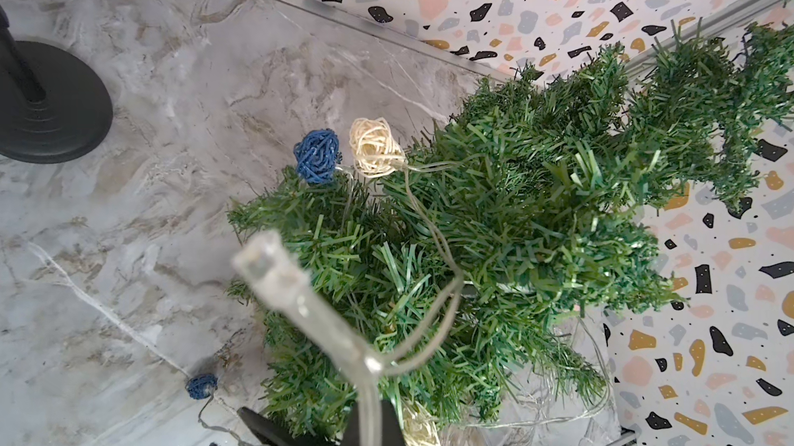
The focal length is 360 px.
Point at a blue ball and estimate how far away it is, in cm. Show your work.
Location: (315, 157)
Edge pixels: (296, 160), (340, 154)
Size in the image = sqrt((340 - 296)^2 + (160 - 154)^2) = 44 px
Physical size: about 2.4 cm
Distance from the camera = focal length * physical size / size in the image = 360 * 2.4 / 44 = 19.6 cm
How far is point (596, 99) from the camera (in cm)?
31.0
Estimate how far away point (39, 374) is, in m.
0.32
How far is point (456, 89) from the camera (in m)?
0.68
